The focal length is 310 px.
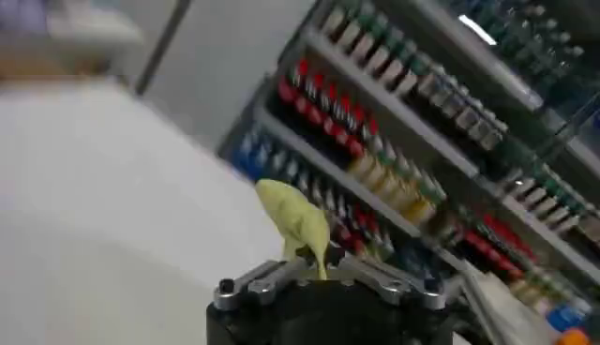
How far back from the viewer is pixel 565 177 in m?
1.466

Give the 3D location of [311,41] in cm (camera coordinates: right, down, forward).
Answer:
(3.9, -49.6, 113.7)

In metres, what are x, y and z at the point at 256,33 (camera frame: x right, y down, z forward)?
(-0.241, -0.772, 1.662)

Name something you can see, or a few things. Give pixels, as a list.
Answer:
- lime cloth (299, 224)

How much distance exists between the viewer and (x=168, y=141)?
0.522m

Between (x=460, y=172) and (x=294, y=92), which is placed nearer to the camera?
(x=294, y=92)

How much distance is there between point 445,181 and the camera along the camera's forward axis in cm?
144.1

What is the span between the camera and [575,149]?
1249 mm

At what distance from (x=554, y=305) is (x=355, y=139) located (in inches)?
50.91

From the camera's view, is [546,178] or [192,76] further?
[192,76]

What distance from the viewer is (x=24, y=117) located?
364 mm

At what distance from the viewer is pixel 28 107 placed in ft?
1.252

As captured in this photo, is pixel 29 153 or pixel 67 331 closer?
pixel 67 331

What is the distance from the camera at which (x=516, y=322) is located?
3.354ft

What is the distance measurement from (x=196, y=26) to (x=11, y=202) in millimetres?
1667

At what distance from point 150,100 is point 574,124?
203.9 cm

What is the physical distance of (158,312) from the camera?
0.288m

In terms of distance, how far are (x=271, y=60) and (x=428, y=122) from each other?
91.0cm
